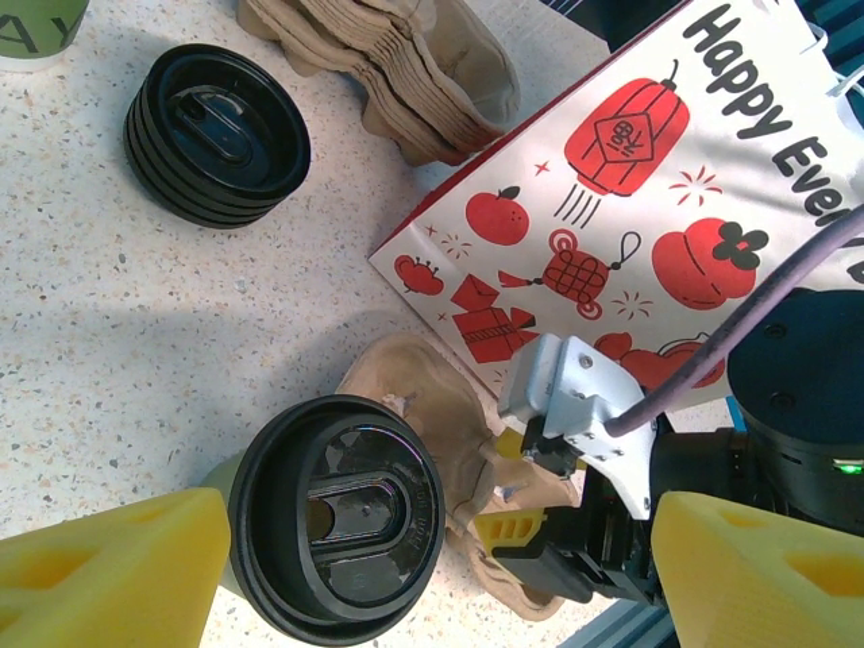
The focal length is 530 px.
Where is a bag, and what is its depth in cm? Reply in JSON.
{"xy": [635, 209], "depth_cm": 28.0}
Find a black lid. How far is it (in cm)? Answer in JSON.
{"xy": [220, 134], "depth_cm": 28.8}
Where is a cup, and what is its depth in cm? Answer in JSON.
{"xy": [37, 27], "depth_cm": 24.4}
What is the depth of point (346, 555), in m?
0.178
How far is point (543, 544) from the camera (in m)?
0.244
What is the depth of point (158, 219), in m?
0.293
